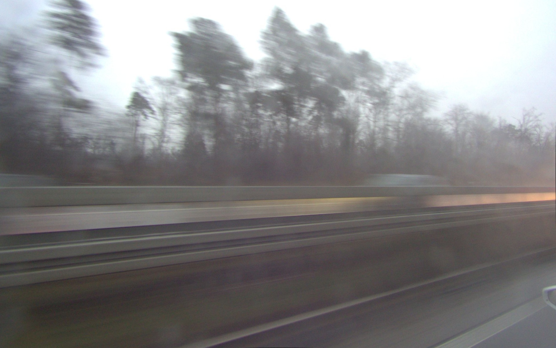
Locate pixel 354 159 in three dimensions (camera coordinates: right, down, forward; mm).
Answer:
(11324, -2329, 43143)

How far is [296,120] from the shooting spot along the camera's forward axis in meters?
45.4

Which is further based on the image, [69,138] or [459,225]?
[69,138]

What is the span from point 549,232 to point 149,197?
8.47m

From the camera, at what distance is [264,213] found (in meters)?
4.20

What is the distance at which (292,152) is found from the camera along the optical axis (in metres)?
46.0

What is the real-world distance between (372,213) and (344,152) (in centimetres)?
6561

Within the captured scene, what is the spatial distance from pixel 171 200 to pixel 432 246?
5.01 m

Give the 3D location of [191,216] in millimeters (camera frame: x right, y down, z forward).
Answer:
(-1184, 511, 3795)

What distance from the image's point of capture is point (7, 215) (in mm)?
2546

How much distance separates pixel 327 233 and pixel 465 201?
453 cm

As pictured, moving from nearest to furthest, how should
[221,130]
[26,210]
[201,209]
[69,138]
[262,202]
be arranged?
1. [26,210]
2. [201,209]
3. [262,202]
4. [69,138]
5. [221,130]

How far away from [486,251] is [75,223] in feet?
20.4

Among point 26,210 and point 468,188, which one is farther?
point 468,188

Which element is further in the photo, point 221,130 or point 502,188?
point 221,130

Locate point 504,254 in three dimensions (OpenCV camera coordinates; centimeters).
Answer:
(412, 137, 524)

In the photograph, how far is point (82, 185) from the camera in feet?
9.51

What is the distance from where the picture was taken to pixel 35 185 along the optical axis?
9.04ft

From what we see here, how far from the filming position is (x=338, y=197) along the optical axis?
4.77 meters

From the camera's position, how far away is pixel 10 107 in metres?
21.7

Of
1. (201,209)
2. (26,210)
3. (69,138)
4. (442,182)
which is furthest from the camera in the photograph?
(69,138)

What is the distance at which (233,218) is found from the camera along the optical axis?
434cm

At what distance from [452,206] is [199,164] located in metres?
25.8
